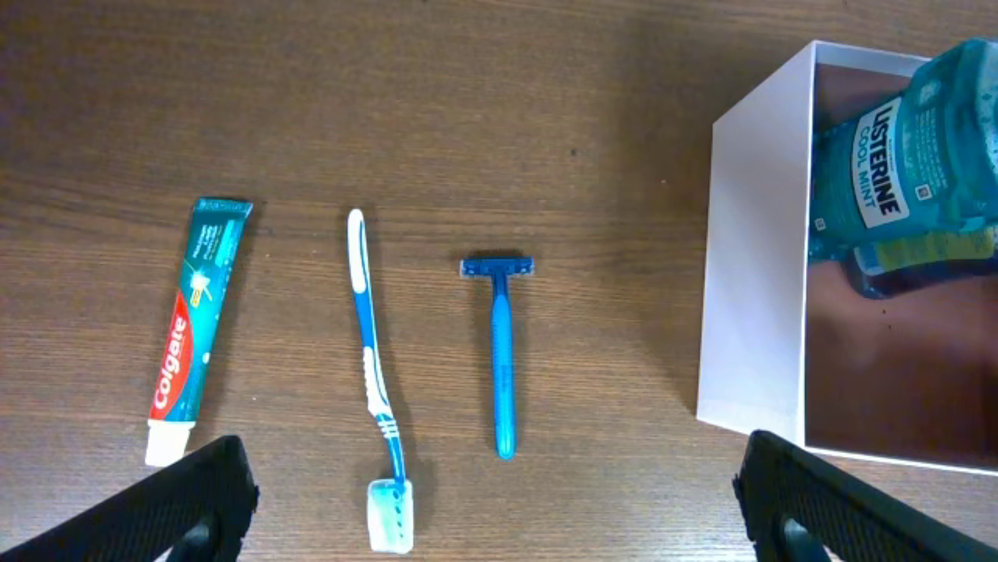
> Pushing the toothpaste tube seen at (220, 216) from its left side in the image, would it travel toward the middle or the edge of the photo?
the middle
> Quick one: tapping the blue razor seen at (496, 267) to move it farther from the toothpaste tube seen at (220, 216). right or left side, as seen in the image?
left
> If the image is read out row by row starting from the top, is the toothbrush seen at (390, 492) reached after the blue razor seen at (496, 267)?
yes
